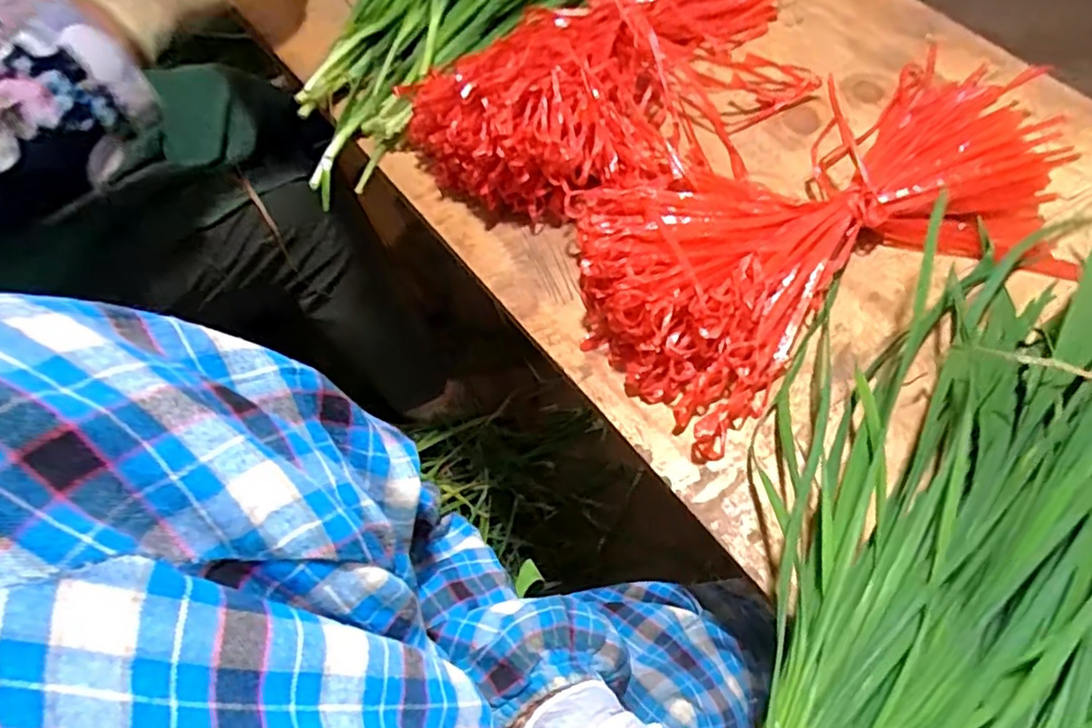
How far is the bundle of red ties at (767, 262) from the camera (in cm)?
44.8
